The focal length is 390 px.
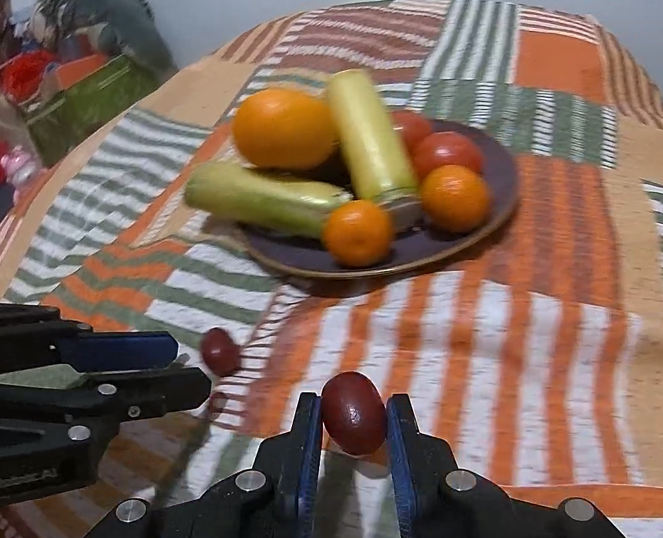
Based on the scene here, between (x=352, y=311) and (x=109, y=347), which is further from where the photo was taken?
(x=352, y=311)

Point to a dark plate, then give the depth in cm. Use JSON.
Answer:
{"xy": [493, 223], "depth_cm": 19.6}

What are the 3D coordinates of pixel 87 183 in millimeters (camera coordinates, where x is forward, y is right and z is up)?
(354, -261, 98)

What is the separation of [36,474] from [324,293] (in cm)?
16.7

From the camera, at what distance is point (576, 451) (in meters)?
0.119

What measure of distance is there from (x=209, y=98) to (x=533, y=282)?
0.420 metres

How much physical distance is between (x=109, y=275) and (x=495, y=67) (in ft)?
1.453

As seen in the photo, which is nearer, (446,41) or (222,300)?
(222,300)

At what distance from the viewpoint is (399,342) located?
0.174 meters

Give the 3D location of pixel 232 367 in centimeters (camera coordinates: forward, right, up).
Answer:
(17.9, -4.8, -4.6)

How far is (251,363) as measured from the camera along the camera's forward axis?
0.183 meters

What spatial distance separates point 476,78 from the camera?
37.2 cm

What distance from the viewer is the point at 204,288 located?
232 mm

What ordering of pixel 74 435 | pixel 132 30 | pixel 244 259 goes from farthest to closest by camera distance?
pixel 132 30 > pixel 244 259 > pixel 74 435

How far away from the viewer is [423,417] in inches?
5.67

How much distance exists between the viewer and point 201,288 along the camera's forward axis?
233mm

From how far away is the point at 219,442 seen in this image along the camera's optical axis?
0.153 meters

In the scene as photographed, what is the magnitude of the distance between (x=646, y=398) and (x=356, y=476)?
13.9 centimetres
